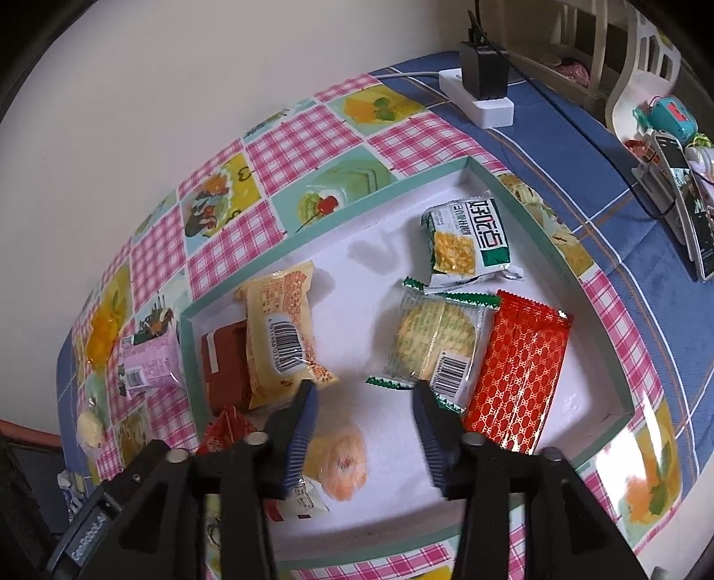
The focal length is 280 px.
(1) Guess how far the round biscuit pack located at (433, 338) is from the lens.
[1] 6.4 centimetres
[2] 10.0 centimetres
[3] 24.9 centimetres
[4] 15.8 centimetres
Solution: [4] 15.8 centimetres
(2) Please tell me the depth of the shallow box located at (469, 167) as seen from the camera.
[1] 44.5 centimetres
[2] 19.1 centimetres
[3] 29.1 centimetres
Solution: [2] 19.1 centimetres
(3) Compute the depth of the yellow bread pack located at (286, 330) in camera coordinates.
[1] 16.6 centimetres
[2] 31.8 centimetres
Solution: [1] 16.6 centimetres
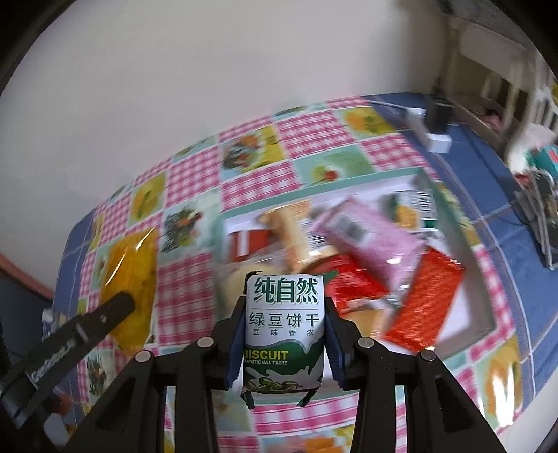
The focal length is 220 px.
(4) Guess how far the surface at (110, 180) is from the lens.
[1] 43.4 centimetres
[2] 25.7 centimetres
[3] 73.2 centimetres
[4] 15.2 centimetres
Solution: [1] 43.4 centimetres
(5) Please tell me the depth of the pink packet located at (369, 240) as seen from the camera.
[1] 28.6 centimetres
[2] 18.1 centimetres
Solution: [2] 18.1 centimetres
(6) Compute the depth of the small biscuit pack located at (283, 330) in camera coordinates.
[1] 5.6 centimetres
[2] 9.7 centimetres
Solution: [2] 9.7 centimetres
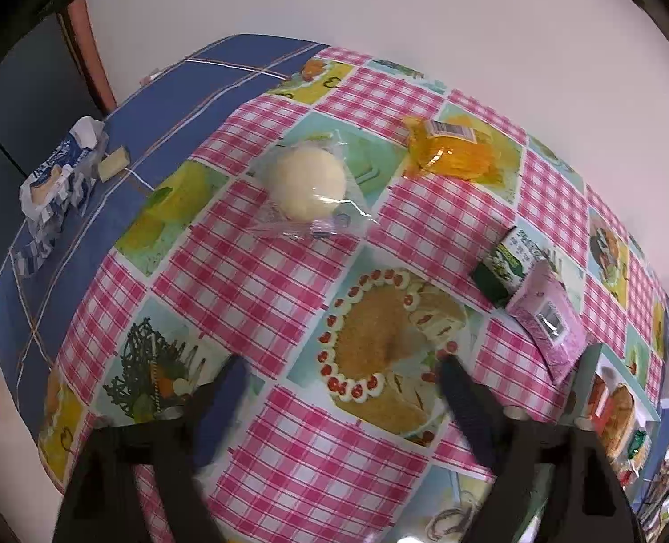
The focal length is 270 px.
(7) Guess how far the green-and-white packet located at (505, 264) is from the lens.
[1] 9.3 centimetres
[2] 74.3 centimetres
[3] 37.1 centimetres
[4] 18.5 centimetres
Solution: [4] 18.5 centimetres
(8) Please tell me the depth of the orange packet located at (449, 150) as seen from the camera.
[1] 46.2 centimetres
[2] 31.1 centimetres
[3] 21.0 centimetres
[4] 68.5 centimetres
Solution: [3] 21.0 centimetres
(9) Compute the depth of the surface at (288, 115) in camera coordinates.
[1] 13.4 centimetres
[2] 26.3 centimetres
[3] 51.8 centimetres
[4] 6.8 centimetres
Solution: [2] 26.3 centimetres
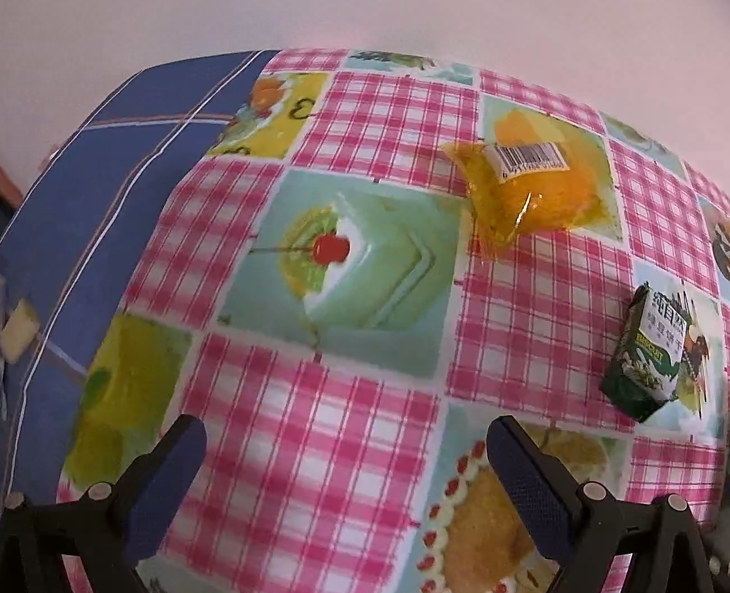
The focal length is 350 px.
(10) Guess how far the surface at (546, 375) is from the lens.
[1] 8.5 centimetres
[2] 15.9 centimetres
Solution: [2] 15.9 centimetres
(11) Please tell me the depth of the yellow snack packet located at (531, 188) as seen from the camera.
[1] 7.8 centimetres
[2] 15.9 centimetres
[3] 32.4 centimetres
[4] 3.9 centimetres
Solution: [2] 15.9 centimetres
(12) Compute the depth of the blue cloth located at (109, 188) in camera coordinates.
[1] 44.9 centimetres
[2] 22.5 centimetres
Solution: [2] 22.5 centimetres
